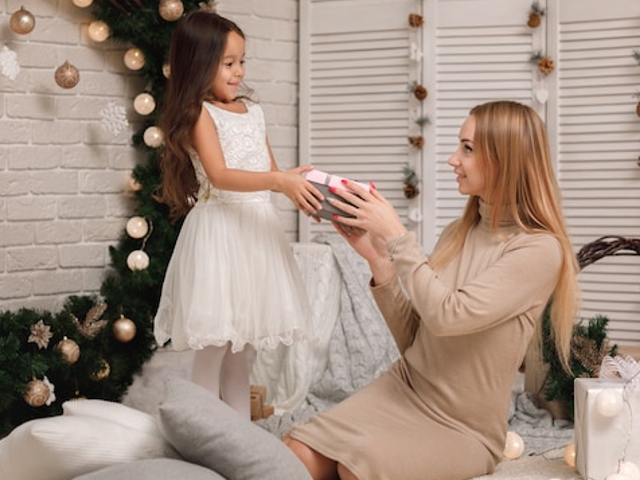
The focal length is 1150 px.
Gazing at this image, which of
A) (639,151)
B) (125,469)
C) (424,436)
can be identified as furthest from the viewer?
(639,151)

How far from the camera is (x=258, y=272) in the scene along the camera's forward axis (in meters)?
3.31

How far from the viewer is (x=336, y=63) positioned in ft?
16.1

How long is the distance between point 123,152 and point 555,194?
1.80 meters

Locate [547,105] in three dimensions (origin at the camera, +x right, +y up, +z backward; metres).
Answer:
(0.91, 0.54, -4.62)

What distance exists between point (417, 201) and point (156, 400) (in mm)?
1430

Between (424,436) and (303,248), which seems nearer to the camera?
(424,436)

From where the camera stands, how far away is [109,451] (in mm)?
2275

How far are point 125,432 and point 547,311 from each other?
1.64 meters

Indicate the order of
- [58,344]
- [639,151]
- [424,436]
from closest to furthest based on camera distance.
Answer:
[424,436] < [58,344] < [639,151]

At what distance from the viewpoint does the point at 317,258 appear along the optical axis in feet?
13.8

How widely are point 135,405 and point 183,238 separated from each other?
0.84 m

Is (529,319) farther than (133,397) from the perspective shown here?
No

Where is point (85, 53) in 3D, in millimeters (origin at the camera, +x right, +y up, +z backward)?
(-829, 660, -4048)

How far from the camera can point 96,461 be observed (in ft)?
7.41

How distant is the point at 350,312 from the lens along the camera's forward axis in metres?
4.13

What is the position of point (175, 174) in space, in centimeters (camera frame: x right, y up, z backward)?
(-43, 20, -344)

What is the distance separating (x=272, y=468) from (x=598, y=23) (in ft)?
9.46

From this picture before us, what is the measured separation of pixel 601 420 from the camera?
9.46ft

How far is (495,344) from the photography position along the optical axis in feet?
9.41

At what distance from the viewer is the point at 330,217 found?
294 cm

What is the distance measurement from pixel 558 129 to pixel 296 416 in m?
1.69

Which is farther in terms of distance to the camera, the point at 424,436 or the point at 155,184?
the point at 155,184
